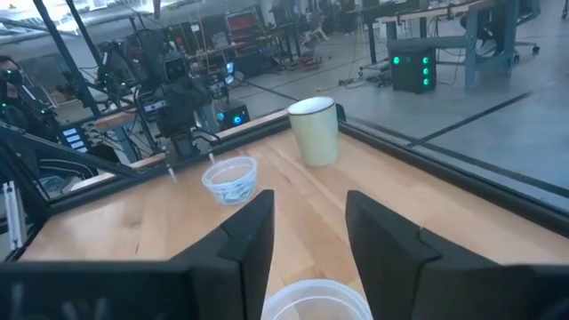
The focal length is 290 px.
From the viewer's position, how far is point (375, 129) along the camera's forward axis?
2806 millimetres

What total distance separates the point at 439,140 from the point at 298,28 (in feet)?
8.628

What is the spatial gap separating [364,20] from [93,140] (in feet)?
11.459

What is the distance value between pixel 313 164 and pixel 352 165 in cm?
7.5

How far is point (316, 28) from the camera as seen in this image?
13.276ft

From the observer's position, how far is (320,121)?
508 millimetres

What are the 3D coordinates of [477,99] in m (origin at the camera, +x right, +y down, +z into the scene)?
(1.938, -0.605, 2.858)

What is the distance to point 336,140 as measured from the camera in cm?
55.7

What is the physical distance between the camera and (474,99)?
9.435 feet

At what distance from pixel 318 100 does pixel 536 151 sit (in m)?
2.082

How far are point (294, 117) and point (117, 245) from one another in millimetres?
382

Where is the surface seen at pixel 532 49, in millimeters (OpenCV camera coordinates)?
(2950, -1309, 3400)

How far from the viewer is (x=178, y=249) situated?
1.469ft

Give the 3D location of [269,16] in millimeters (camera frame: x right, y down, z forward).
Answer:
(-183, -1977, 3979)

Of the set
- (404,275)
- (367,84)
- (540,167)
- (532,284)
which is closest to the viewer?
(532,284)

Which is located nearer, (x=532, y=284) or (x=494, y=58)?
(x=532, y=284)

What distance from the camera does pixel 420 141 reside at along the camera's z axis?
7.821ft

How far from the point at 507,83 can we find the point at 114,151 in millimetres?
3746

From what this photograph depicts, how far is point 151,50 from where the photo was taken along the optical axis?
0.579 metres

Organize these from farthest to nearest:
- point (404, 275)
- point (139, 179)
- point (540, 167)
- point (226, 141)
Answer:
1. point (540, 167)
2. point (226, 141)
3. point (139, 179)
4. point (404, 275)

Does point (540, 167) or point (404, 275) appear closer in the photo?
point (404, 275)

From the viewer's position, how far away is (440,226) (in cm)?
36.3

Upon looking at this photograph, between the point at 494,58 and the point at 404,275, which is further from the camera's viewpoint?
the point at 494,58
